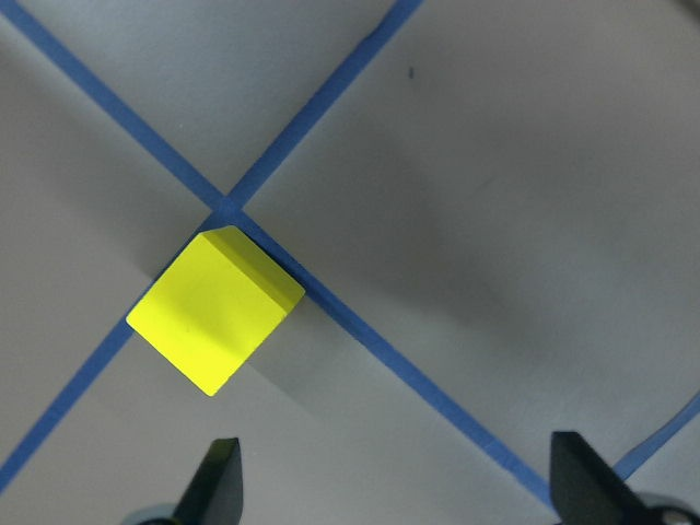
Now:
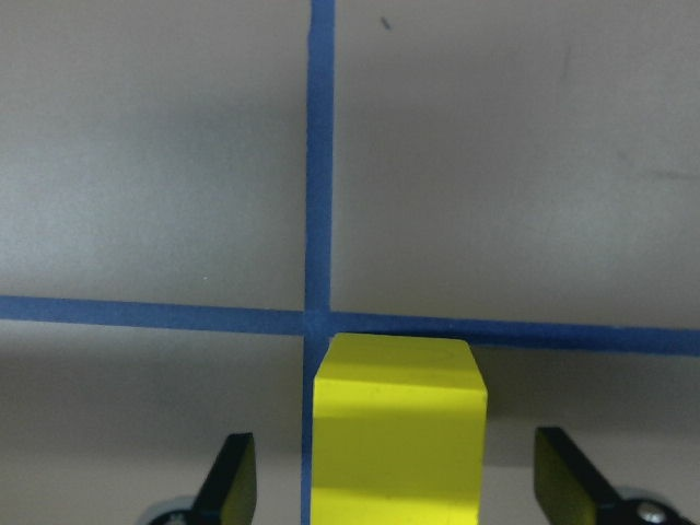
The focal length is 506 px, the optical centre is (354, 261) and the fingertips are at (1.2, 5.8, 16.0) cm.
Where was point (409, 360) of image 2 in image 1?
[261, 269]
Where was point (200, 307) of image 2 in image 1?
[163, 141]
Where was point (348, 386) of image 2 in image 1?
[215, 251]
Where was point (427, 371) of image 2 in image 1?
[265, 280]
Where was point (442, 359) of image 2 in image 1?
[280, 284]
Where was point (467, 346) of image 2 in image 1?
[303, 292]
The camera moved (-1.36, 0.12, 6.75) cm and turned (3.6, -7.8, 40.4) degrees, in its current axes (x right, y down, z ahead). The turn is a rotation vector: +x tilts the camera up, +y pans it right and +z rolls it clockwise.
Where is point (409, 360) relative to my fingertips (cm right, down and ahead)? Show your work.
Match in image 1: (261, 269)
Lens distortion: small
Without the rotation = (261, 269) rotated by (-3.6, 7.8, -40.4) degrees = (363, 333)
Parallax in x = 363 - 409 = -46 px
Pixels from centre = 363 - 354 = 9 px
Depth = (focal length · move right - pixels from centre · move ahead) / parallax = (506 · (-1.36) - 9 · 6.75) / (-46) = (-688.16 - 60.75) / (-46) = -748.91 / (-46) = 16.3 cm
Right of the camera = (x - centre x) · depth / focal length = (409 - 354) · 16.3 / 506 = 1.8 cm
Down from the camera = (y - centre y) · depth / focal length = (360 - 261) · 16.3 / 506 = 3.2 cm
From the fingertips = (right, down, depth) - fingertips = (1.8, 3.2, 16.3) - (1.2, 5.8, 16.0) = (0.6, -2.6, 0.3) cm
Would closing now pinch that exact spot? no
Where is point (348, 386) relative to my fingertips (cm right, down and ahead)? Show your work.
Match in image 1: (215, 251)
Lens distortion: small
Without the rotation = (215, 251) rotated by (-3.6, 7.8, -40.4) degrees = (317, 348)
Parallax in y = 348 - 386 = -38 px
Pixels from centre = 348 - 261 = 87 px
Depth = (focal length · move down - pixels from centre · move ahead) / parallax = (506 · 0.12 - 87 · 6.75) / (-38) = (60.72 - 587.25) / (-38) = -526.53 / (-38) = 13.9 cm
Right of the camera = (x - centre x) · depth / focal length = (348 - 354) · 13.9 / 506 = -0.2 cm
Down from the camera = (y - centre y) · depth / focal length = (386 - 261) · 13.9 / 506 = 3.4 cm
From the fingertips = (right, down, depth) - fingertips = (-0.2, 3.4, 13.9) - (1.2, 5.8, 16.0) = (-1.4, -2.4, -2.1) cm
Would closing now pinch that exact spot? no
